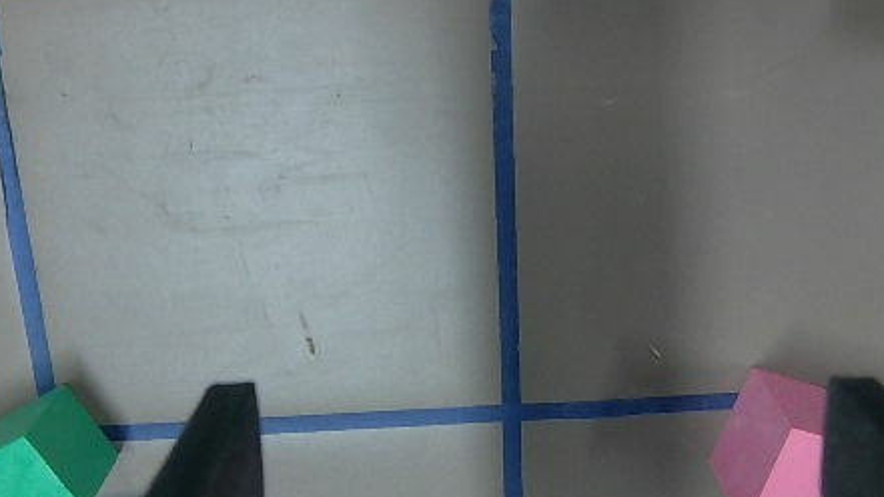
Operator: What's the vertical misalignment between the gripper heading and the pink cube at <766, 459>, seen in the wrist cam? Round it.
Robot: Down by 0.16 metres
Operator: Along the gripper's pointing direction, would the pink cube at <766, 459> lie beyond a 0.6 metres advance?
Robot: No
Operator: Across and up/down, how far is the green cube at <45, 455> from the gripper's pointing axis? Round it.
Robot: Left by 0.22 metres; down by 0.15 metres
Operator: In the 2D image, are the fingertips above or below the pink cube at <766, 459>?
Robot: Above
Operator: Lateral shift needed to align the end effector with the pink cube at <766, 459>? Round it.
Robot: Right by 0.12 metres
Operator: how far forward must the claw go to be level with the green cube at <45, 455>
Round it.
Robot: 0.25 metres
